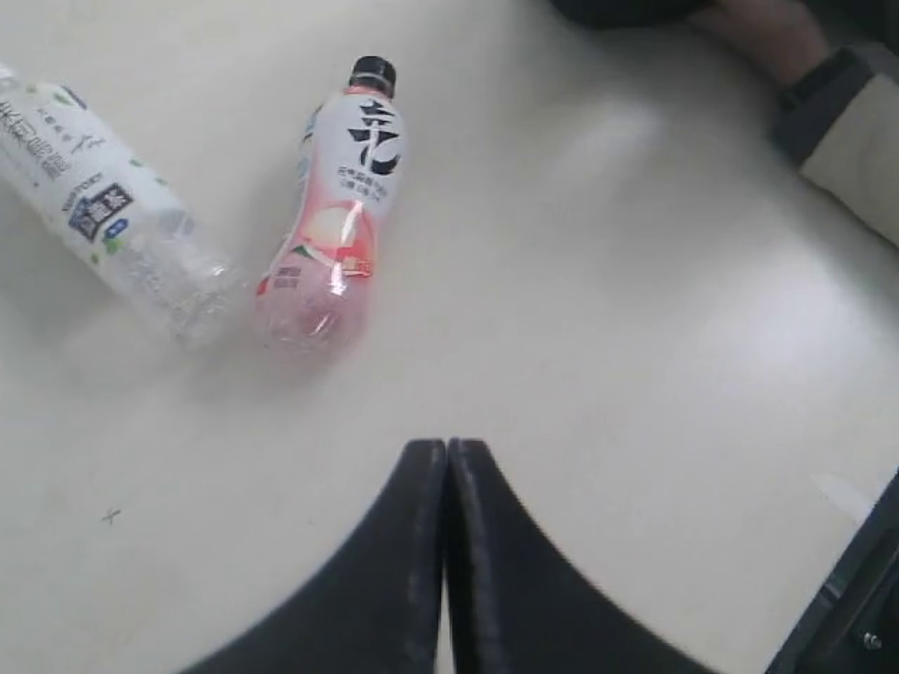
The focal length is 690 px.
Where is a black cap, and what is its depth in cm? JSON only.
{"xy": [372, 70], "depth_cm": 46.1}
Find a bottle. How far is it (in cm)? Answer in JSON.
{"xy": [313, 291], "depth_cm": 37.8}
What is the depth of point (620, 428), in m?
0.45
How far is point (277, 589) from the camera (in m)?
0.38
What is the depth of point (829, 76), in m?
0.53
